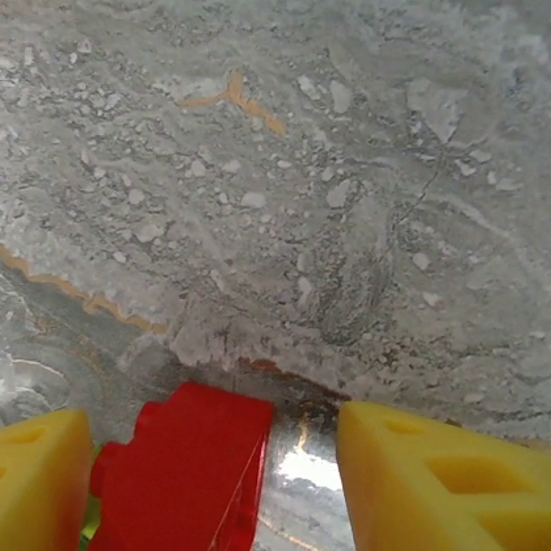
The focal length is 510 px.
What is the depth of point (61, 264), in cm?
11.3
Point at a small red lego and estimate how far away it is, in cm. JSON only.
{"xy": [177, 488], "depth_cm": 7.9}
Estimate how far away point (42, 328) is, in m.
0.117
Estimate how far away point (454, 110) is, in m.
0.084
